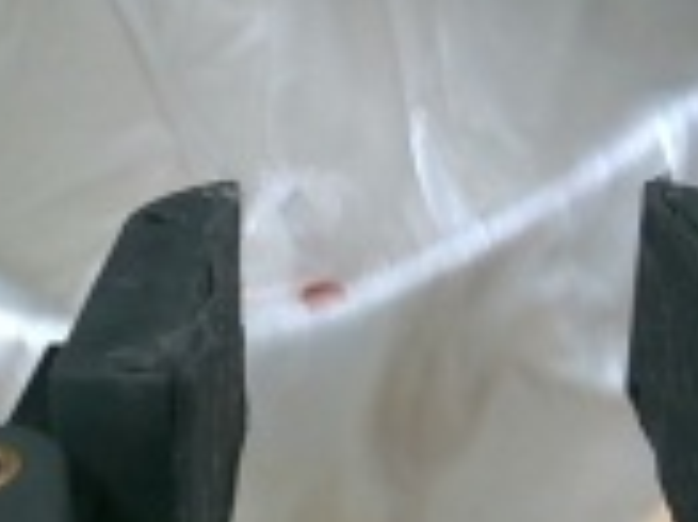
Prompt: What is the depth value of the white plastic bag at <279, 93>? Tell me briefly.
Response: Somewhere near 37.6 centimetres.

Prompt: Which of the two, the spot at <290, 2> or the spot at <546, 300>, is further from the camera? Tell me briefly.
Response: The farther one is the spot at <290, 2>.

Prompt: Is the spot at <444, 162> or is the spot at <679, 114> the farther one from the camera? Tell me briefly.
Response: That would be the spot at <444, 162>.

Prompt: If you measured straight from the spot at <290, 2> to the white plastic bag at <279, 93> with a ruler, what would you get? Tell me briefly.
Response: It comes to 3.4 centimetres.

